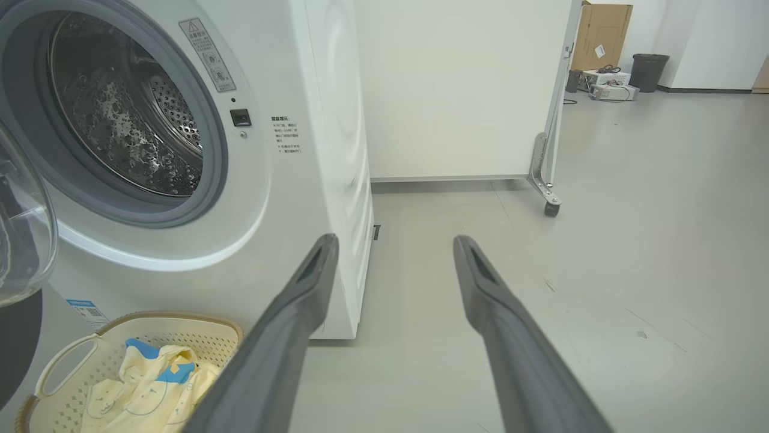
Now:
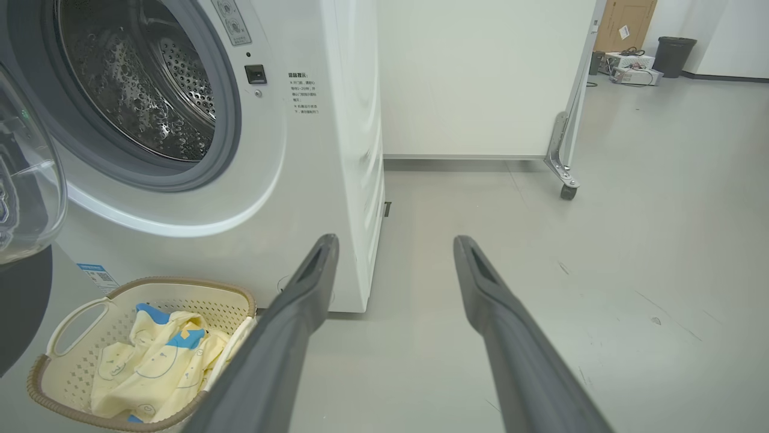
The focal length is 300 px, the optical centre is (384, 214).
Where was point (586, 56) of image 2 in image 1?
[560, 80]
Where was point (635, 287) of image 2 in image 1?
[620, 301]
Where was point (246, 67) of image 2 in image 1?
[231, 111]
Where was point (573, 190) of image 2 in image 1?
[556, 207]
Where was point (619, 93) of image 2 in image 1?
[598, 109]
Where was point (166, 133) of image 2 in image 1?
[156, 167]
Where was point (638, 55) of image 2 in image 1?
[615, 72]
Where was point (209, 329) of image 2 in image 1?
[199, 363]
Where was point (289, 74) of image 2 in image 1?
[272, 118]
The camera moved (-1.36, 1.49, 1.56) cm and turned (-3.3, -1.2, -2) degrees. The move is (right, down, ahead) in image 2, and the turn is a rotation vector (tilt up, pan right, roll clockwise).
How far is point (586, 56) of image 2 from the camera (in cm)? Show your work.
Match in image 1: (560, 80)
Lens distortion: small
Corrected for the turn = (560, 80) rotated by (3.3, 1.2, 2) degrees = (579, 63)
Shift in x = 579 − 586 = -7 px, too small to triangulate
Estimated depth ≈ 79.8 cm
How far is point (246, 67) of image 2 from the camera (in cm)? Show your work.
Match in image 1: (231, 111)
Lens distortion: small
Corrected for the turn = (231, 111) rotated by (3.3, 1.2, 2) degrees = (240, 87)
Shift in y = 87 − 67 = 20 px
Pixels from centre = 87 − 214 = -127 px
Depth = (focal length × move down − pixels from centre × move ahead) ÷ shift = (300 × 1.49 − (-127) × 1.56) ÷ 20 = (447 − (-198.12)) ÷ 20 = 645.12 ÷ 20 = 32.3 cm
